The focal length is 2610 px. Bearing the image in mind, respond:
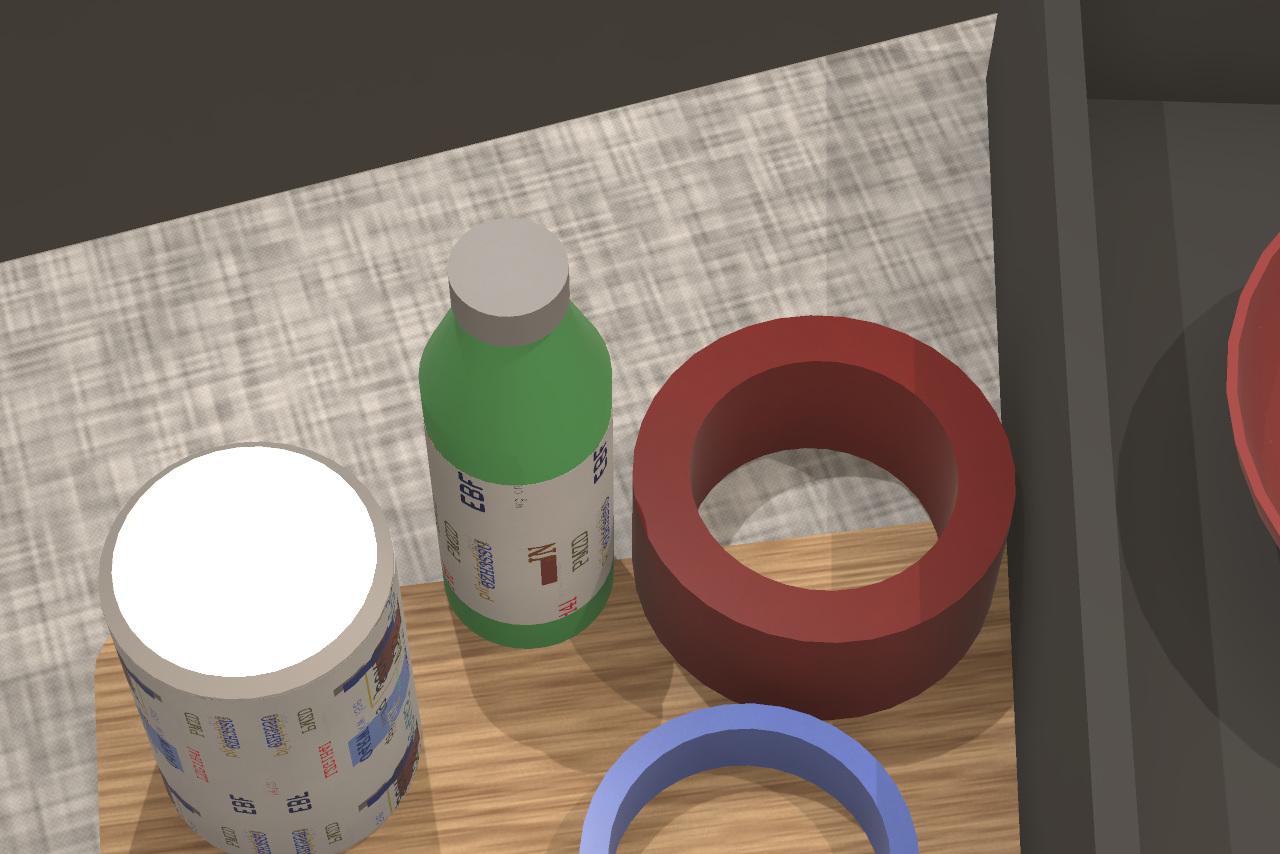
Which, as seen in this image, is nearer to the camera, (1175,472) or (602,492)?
(602,492)

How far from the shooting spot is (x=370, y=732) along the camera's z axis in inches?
26.85

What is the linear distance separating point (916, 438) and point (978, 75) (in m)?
0.170

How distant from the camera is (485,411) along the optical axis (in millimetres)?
664

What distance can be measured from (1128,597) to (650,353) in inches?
6.57

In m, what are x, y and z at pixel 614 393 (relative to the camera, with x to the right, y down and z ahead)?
(-0.008, -0.010, 0.813)

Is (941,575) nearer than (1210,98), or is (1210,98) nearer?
(941,575)

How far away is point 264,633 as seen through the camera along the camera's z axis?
2.102 ft

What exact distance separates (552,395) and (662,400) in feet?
0.303

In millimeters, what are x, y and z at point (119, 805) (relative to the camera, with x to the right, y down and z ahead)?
(-147, 107, 735)

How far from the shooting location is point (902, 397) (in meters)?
0.759

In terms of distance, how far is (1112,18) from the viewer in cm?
83.5

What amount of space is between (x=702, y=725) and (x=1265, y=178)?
0.280m

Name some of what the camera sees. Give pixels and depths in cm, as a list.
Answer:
- can [265,647]: 63.9 cm

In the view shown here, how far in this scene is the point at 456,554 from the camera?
2.398 feet

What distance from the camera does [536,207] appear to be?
851 mm

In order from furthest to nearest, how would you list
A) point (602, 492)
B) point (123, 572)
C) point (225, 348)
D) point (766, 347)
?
point (225, 348) > point (766, 347) > point (602, 492) > point (123, 572)

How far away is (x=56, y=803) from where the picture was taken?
2.422 ft
